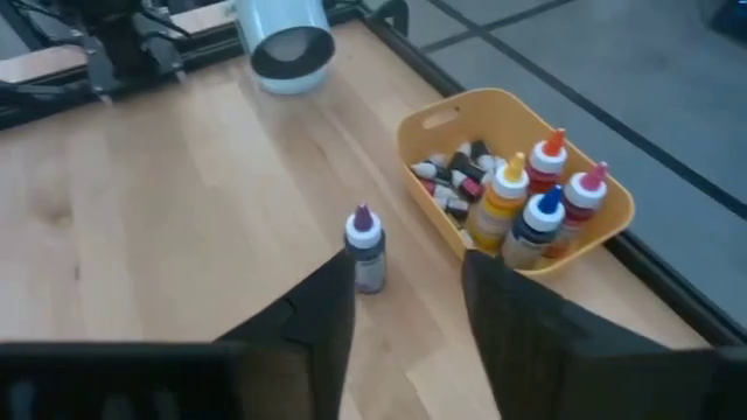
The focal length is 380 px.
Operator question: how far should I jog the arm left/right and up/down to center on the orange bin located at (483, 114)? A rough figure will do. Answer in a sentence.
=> For a straight-on approach to the orange bin, shift the end effector 12 cm to the right and 0 cm up.
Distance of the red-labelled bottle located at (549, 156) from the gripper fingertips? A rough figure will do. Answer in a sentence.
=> The gap between the jaw tips and the red-labelled bottle located at (549, 156) is about 27 cm.
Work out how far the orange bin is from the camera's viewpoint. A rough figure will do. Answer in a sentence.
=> Along the camera's viewing axis, the orange bin is 43 cm out.
